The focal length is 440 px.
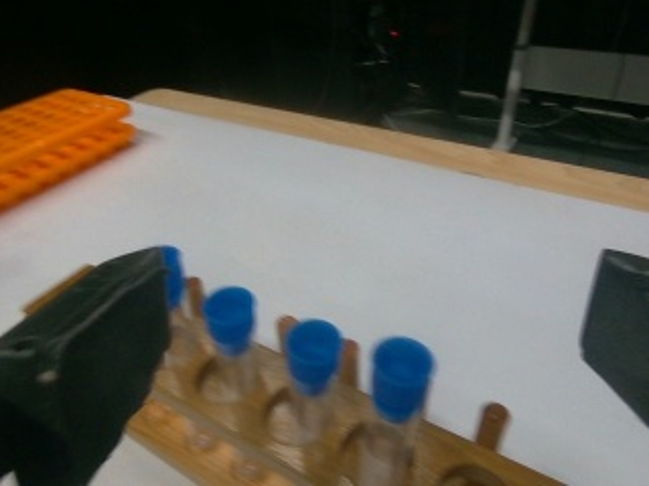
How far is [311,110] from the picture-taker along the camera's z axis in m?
1.704

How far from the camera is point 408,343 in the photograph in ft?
0.385

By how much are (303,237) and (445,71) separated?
5.254ft

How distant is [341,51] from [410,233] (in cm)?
139.2

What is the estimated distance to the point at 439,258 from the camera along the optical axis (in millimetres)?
329

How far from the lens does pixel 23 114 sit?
1.602 ft

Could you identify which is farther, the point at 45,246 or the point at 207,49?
the point at 207,49

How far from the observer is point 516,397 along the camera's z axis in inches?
9.31

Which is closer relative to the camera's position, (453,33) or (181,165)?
(181,165)

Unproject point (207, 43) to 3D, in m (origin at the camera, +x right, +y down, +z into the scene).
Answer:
(-0.430, -0.738, 1.625)

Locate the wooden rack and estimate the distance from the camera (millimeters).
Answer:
(467, 456), 132 millimeters

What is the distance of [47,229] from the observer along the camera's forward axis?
15.48 inches

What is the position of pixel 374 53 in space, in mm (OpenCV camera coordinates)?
(217, -828, 1916)

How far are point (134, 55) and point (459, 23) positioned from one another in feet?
3.614

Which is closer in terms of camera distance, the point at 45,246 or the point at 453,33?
the point at 45,246

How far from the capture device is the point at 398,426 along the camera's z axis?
118 mm

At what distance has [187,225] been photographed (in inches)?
15.09

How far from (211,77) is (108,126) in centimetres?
133.0
